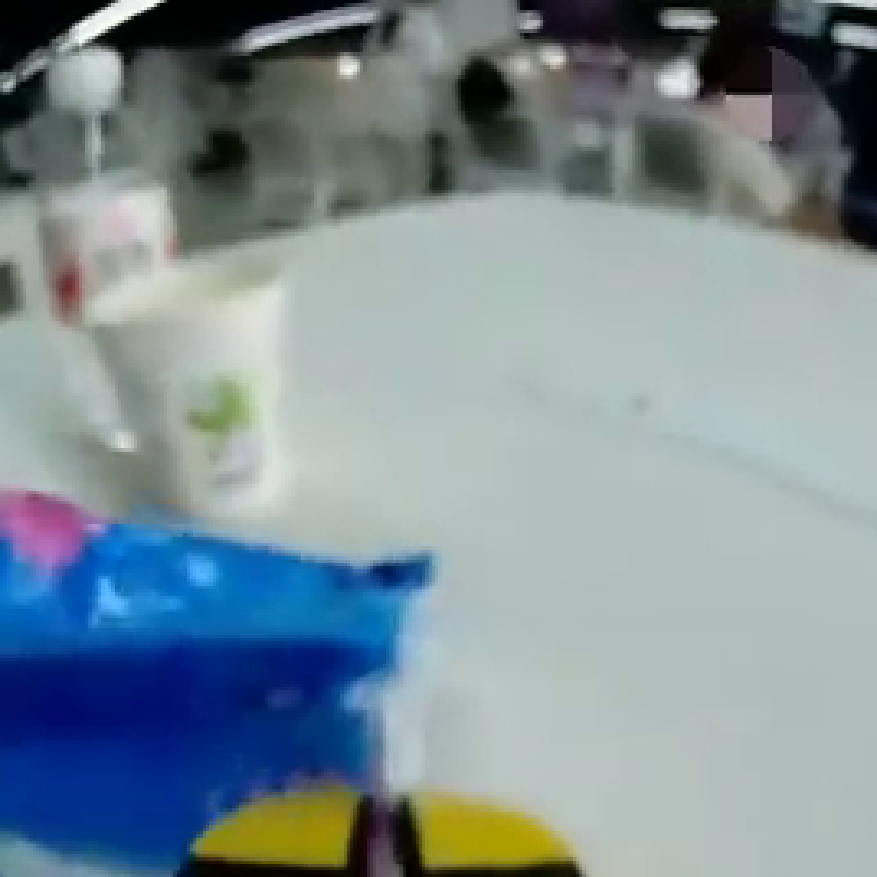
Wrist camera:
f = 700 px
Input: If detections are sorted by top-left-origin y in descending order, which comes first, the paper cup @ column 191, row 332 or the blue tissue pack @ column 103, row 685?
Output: the blue tissue pack
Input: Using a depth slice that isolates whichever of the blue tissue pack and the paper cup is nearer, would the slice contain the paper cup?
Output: no
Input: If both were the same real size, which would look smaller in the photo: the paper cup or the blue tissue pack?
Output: the paper cup
